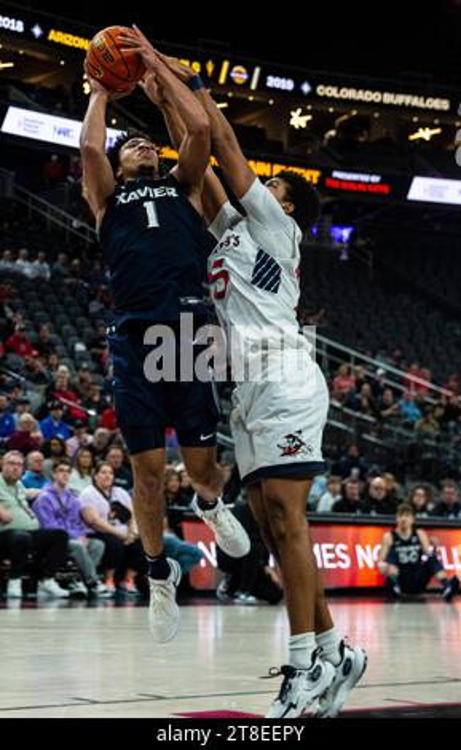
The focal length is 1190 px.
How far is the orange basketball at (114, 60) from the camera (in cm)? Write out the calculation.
Endpoints: (115, 26), (116, 95)
Physical size ≈ 31.6 cm
Apparent size = sqrt((116 - 115)^2 + (95 - 26)^2) = 69 px
Distance = focal length * physical size / apparent size = 1190 * 31.6 / 69 = 545.0 cm
